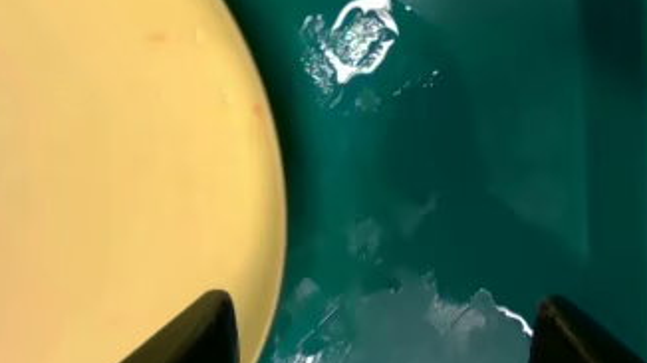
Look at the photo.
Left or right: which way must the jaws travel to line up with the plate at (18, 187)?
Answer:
My answer: left.
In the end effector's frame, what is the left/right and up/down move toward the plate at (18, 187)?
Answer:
Move the gripper 10.2 cm left and 2.7 cm down.
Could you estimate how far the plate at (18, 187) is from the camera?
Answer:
Approximately 17.9 cm.
